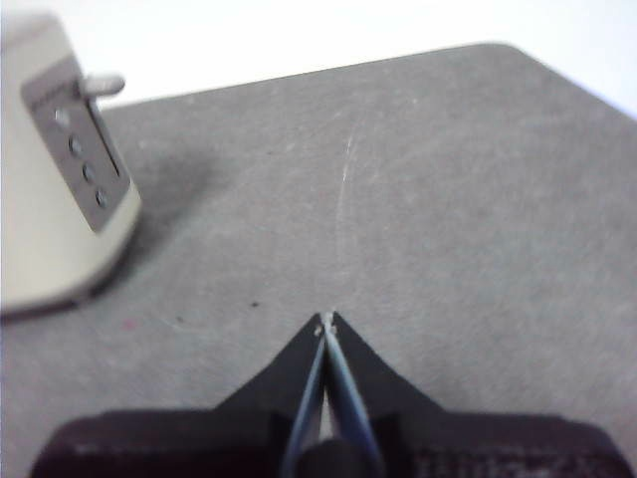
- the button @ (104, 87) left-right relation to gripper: Left
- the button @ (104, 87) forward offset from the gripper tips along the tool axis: 24.1 centimeters
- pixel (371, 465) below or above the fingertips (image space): Below
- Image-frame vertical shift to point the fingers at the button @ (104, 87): Up
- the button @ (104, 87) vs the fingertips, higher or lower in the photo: Higher
